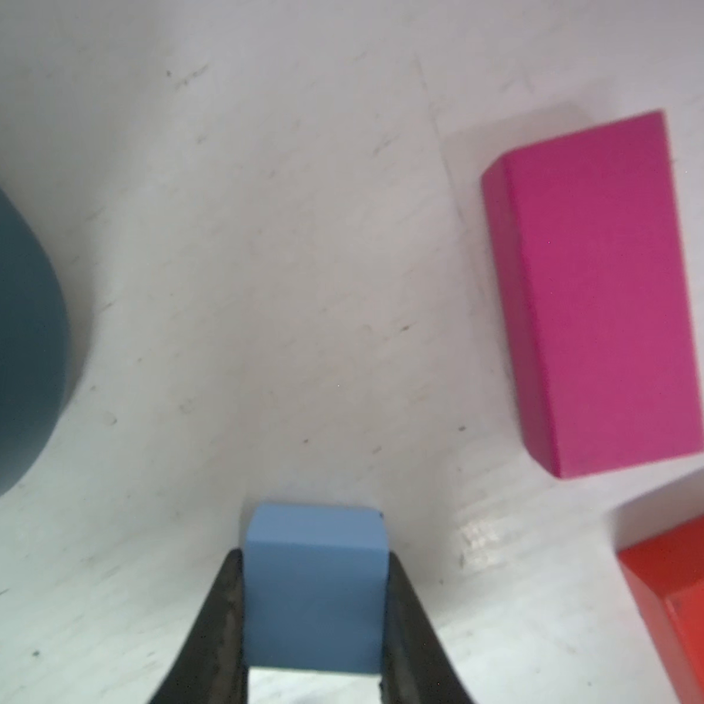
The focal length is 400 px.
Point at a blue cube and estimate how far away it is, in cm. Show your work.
Location: (317, 551)
Opposite edges: (244, 585), (385, 592)
Size in the image = √((385 − 244)² + (592 − 585)²) = 141 px
Actual size ≈ 2.9 cm
Depth = focal length × actual size / size in the image = 400 × 2.9 / 141 = 8.2 cm
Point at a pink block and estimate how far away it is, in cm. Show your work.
Location: (579, 194)
Opposite edges: (570, 134), (624, 466)
Size in the image = √((624 − 570)² + (466 − 134)²) = 336 px
Actual size ≈ 5.9 cm
Depth = focal length × actual size / size in the image = 400 × 5.9 / 336 = 7.0 cm
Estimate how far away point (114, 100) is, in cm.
8.8
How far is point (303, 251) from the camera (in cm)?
9.0
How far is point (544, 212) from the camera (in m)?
0.07
